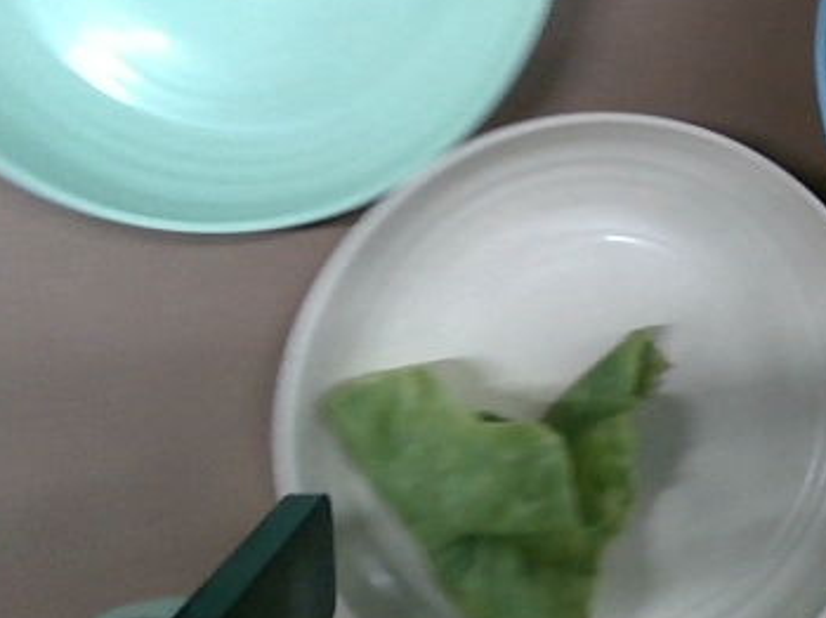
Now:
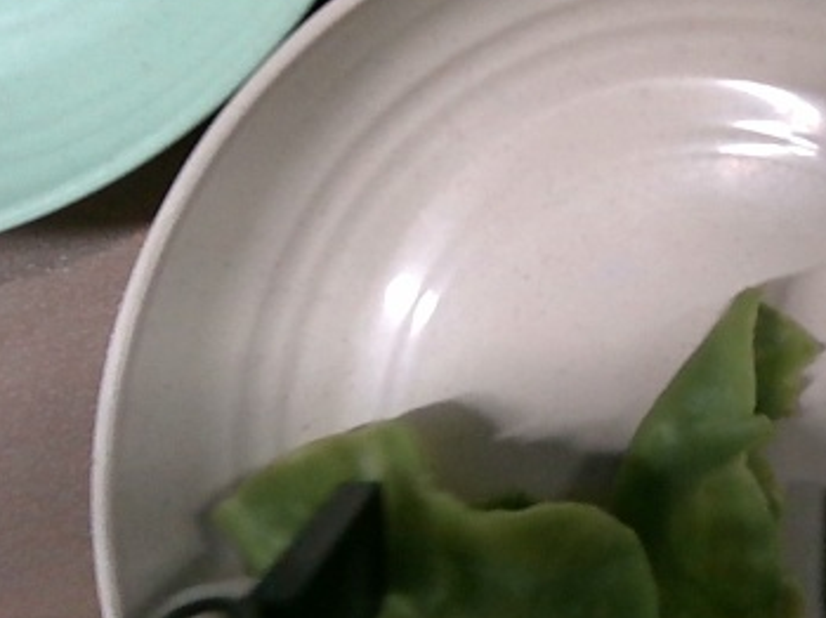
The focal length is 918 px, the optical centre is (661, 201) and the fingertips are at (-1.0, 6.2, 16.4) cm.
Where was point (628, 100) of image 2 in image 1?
[595, 214]
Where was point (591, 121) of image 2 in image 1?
[572, 222]
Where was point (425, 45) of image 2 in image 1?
[500, 169]
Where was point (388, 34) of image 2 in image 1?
[485, 161]
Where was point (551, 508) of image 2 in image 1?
[516, 424]
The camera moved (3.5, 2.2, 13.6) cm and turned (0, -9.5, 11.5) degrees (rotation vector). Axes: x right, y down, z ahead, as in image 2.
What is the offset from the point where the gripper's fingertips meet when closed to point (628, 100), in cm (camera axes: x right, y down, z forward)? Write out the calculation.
In image 1: (595, 214)
Lens distortion: small
With the camera's turn undone = (595, 214) rotated by (0, 9.5, -11.5) degrees = (750, 212)
Disparity in x = 750 - 628 = 122 px
Pixels from centre = 750 - 661 = 89 px
Depth = (focal length * move right - pixels from centre * move ahead) / disparity = (918 * 3.5 - 89 * 13.6) / 122 = (3213 - 1210.4) / 122 = 2002.6 / 122 = 16.4 cm
Right of the camera = (x - centre x) * depth / focal length = (628 - 661) * 16.4 / 918 = -0.6 cm
Down from the camera = (y - centre y) * depth / focal length = (100 - 201) * 16.4 / 918 = -1.8 cm
Offset = (right, down, depth) - fingertips = (-0.6, -1.8, 16.4) - (-1.0, 6.2, 16.4) = (0.4, -8.0, 0.0) cm
Between the fingers? no
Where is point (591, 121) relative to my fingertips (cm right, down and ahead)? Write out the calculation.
In image 1: (572, 222)
Lens distortion: small
With the camera's turn undone = (572, 222) rotated by (0, 9.5, -11.5) degrees = (730, 224)
Disparity in x = 730 - 591 = 139 px
Pixels from centre = 730 - 661 = 69 px
Depth = (focal length * move right - pixels from centre * move ahead) / disparity = (918 * 3.5 - 69 * 13.6) / 139 = (3213 - 938.4) / 139 = 2274.6 / 139 = 16.4 cm
Right of the camera = (x - centre x) * depth / focal length = (591 - 661) * 16.4 / 918 = -1.3 cm
Down from the camera = (y - centre y) * depth / focal length = (121 - 201) * 16.4 / 918 = -1.4 cm
Offset = (right, down, depth) - fingertips = (-1.3, -1.4, 16.4) - (-1.0, 6.2, 16.4) = (-0.3, -7.6, 0.0) cm
Between the fingers? no
